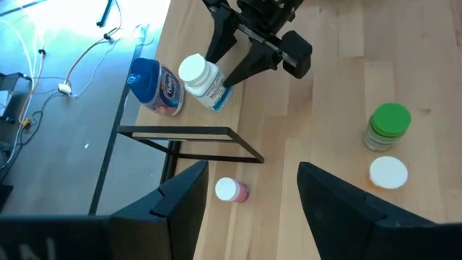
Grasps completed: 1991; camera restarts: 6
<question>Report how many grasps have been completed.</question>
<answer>The number of grasps completed is 1991.</answer>
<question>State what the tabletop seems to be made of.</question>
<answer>The tabletop seems to be made of light-coloured wood.</answer>
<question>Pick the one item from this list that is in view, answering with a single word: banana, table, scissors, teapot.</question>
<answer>Table</answer>
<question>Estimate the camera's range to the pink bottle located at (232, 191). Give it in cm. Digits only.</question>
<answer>38.2</answer>
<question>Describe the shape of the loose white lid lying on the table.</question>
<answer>The loose white lid is round and flat, like a disc.</answer>
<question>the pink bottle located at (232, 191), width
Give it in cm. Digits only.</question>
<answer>3.9</answer>
